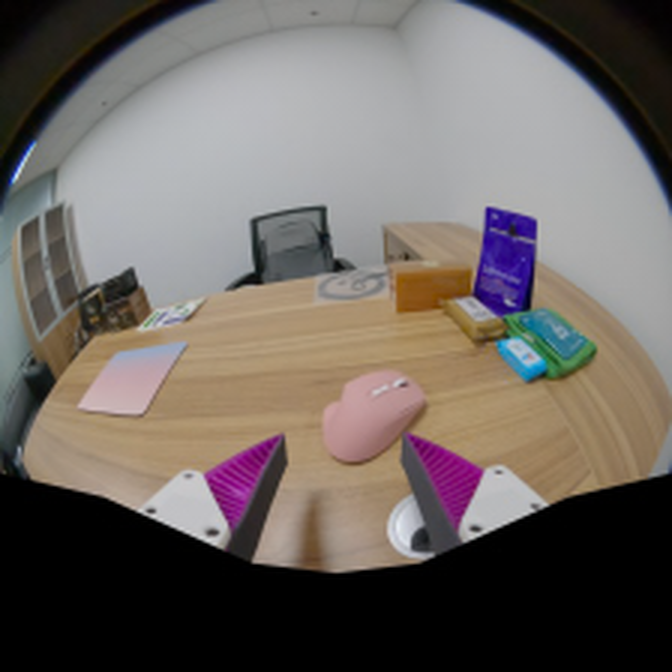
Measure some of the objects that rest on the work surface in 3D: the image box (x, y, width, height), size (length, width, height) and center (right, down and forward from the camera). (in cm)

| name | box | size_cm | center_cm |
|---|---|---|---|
| pink computer mouse | [324, 369, 102, 93] | [11.3, 6.5, 4.5] | [3.9, 7.9, 25.3] |

